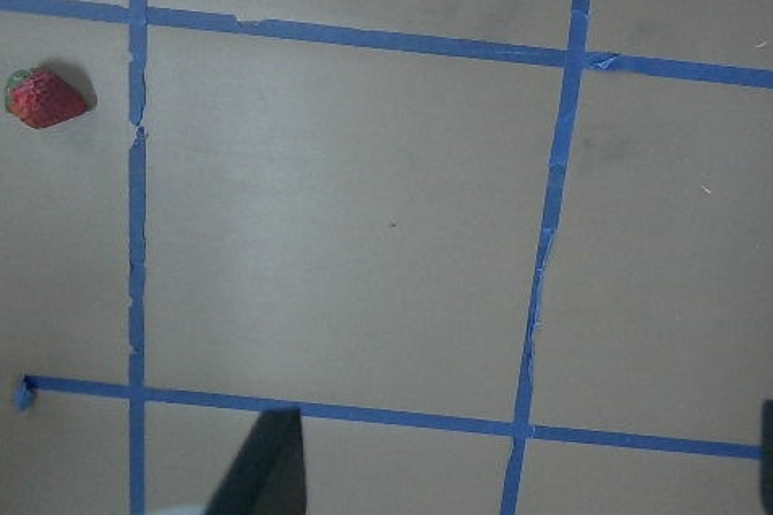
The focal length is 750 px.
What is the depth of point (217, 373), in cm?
46.8
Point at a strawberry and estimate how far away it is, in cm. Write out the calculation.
Position in the image: (41, 99)
Endpoints: (26, 122), (59, 78)
Span in pixels = sqrt((59 - 26)**2 + (122 - 78)**2) = 55 px
Physical span ~ 2.9 cm
Distance from the camera = focal length * physical span / span in pixels = 750 * 2.9 / 55 = 39.5 cm
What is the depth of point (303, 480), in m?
0.147
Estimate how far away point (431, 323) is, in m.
0.459
